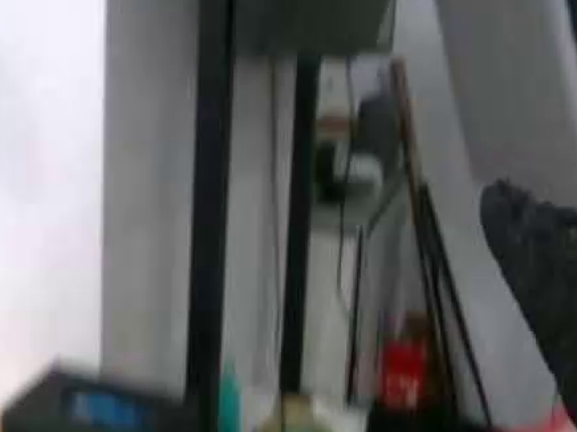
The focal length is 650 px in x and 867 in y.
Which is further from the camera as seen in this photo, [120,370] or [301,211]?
[301,211]

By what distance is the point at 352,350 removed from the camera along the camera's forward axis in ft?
6.464

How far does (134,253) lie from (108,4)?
271 mm

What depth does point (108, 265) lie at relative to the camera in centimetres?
83.4

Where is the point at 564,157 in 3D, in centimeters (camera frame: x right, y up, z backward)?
(60.2, 10.1, -158.6)

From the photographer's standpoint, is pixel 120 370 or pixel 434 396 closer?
pixel 120 370

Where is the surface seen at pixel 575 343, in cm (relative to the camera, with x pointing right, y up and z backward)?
(4.4, -1.5, -11.3)

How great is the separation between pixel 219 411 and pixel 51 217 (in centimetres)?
37.2

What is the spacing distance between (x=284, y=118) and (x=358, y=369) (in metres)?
0.904

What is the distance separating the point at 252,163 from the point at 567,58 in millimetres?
657

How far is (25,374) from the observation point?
87.0 centimetres

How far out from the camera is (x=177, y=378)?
105.6cm

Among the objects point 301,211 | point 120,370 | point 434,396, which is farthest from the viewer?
point 434,396

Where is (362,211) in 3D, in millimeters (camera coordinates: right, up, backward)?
(215, 11, -2056)

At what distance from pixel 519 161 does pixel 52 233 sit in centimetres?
131.0

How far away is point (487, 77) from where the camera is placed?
1719mm

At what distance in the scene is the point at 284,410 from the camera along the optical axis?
4.228 feet

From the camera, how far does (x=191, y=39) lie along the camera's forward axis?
0.995 m

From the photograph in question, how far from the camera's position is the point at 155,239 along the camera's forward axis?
95.2 centimetres

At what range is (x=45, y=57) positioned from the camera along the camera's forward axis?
800 mm

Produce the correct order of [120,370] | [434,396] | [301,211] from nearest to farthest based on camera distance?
[120,370]
[301,211]
[434,396]

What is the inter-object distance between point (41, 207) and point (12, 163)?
0.064 meters
